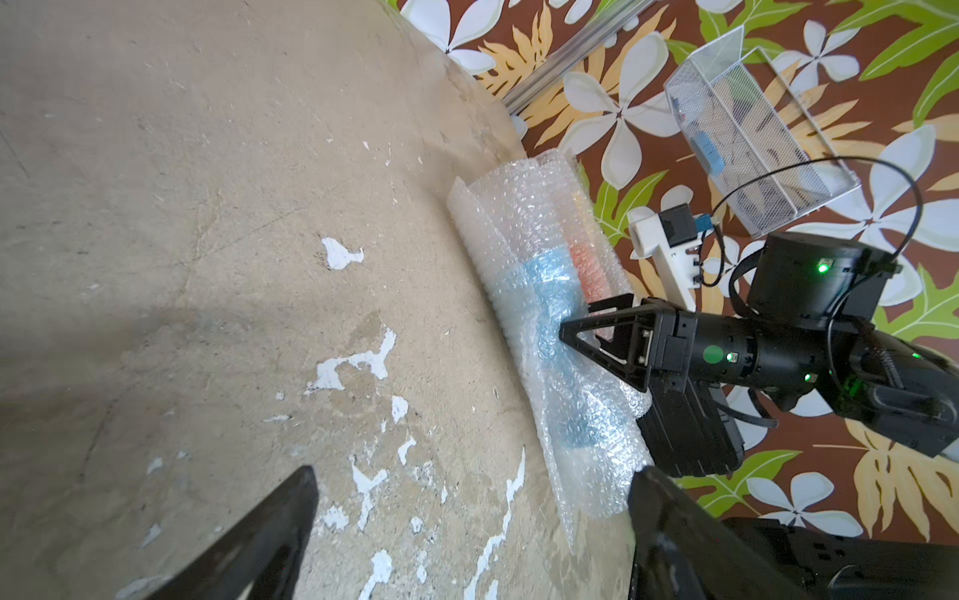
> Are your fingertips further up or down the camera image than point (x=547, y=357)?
Down
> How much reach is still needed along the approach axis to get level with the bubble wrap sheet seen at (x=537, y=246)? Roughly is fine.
Approximately 0.23 m
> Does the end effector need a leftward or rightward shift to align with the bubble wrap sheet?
Right
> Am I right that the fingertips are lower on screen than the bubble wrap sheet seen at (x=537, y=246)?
Yes
